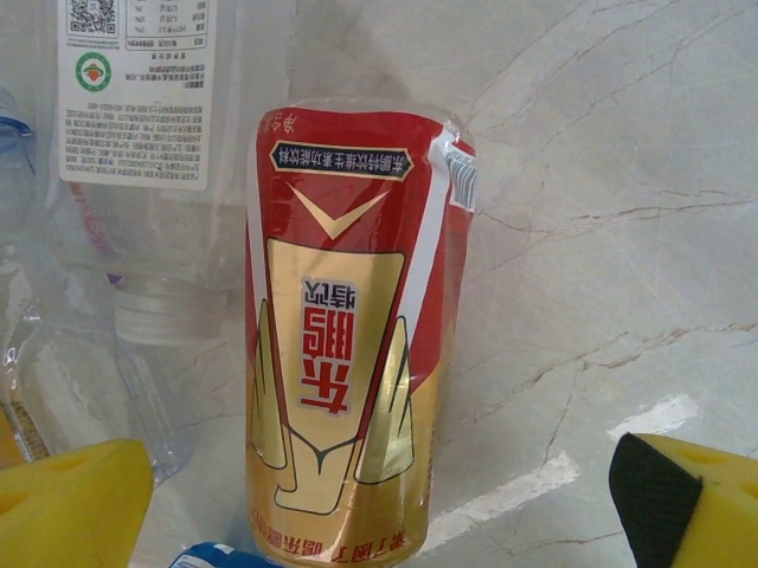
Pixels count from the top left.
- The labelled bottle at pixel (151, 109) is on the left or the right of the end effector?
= left
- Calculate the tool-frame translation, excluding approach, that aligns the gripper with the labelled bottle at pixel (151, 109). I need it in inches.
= left by 3.0, up by 2.3
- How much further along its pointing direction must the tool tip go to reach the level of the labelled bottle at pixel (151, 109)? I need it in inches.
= 3.7
